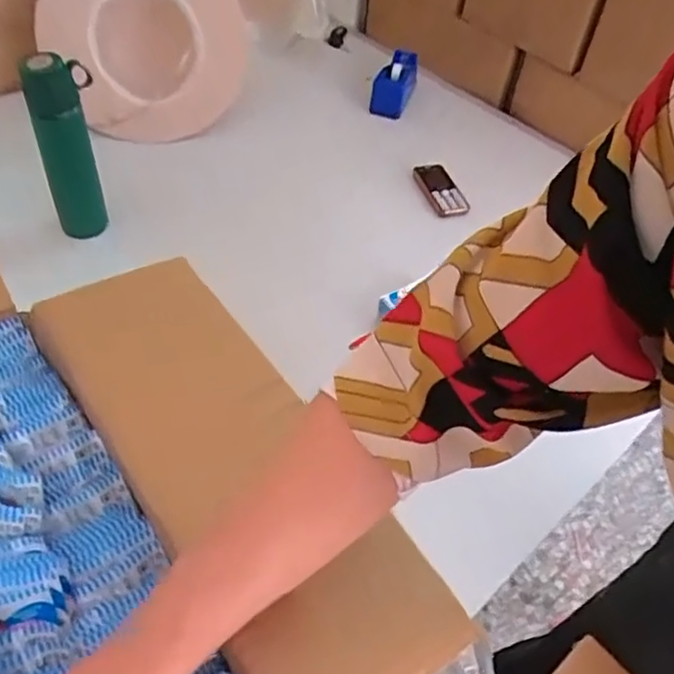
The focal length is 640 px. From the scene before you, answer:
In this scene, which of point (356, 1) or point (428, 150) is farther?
point (356, 1)

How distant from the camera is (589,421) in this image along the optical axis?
28.6 centimetres

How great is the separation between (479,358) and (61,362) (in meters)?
0.352

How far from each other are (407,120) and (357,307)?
51.3 cm

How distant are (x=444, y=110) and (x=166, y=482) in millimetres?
1410

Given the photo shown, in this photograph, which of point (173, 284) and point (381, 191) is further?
point (381, 191)

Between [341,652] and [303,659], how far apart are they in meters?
0.021

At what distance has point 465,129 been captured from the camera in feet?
5.467

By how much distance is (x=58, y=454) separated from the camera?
47.9cm

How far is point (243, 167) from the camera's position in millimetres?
1485

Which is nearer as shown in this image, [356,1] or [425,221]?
[425,221]

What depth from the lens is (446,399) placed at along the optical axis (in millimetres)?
300

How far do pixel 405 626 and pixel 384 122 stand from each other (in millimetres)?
1417

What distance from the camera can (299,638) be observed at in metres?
0.369

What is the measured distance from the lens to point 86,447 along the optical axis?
19.32 inches

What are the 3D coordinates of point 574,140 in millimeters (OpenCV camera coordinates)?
(512, -422, 1381)

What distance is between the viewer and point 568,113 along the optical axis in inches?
52.14

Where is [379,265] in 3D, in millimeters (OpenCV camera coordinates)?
(119, -200, 1807)

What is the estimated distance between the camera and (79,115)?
0.903 meters

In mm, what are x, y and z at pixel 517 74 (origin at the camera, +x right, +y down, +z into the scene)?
(389, -564, 1381)

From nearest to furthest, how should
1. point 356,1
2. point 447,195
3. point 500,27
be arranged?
point 447,195 → point 500,27 → point 356,1

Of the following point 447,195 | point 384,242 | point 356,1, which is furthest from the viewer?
point 356,1

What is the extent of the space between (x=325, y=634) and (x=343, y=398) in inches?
6.10
